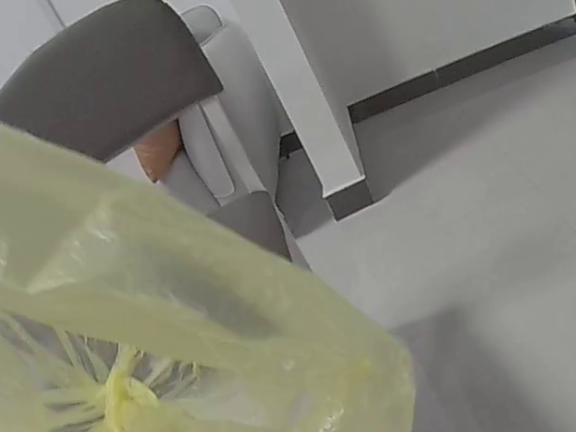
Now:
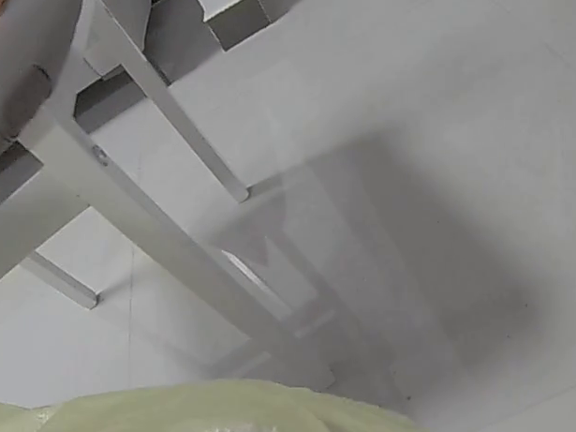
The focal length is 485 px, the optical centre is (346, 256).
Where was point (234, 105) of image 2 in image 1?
[343, 271]
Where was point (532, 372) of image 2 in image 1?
out of view
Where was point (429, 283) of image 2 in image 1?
[486, 425]
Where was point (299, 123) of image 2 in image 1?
[397, 292]
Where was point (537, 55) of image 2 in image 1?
out of view
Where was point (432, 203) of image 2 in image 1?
[492, 367]
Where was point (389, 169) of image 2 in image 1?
[463, 337]
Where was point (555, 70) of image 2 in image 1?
out of view
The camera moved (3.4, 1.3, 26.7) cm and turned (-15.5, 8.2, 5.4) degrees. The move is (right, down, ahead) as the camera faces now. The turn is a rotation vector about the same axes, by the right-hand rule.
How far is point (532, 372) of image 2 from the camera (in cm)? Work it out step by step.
Match in image 1: out of view, so can't triangulate
Depth by eye ~ 46.8 cm
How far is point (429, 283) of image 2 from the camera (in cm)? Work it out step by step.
Match in image 1: (486, 425)
Lens distortion: too large to triangulate
Depth by eye ~ 57.1 cm
